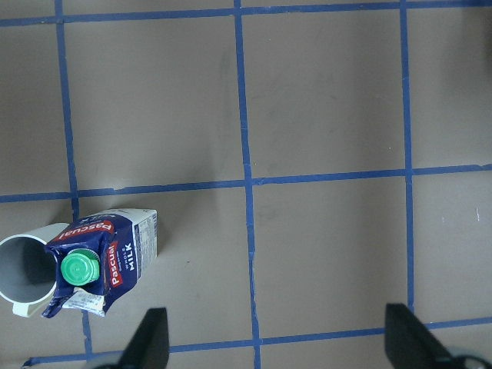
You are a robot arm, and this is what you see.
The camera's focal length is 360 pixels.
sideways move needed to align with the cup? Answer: 300 millimetres left
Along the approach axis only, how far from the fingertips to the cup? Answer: 297 millimetres
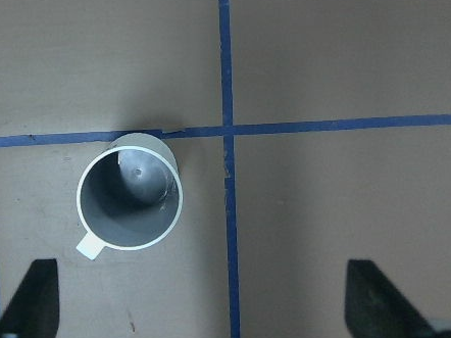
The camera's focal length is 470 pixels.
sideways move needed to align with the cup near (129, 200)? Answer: 47 millimetres left
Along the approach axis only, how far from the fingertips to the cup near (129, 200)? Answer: 296 millimetres
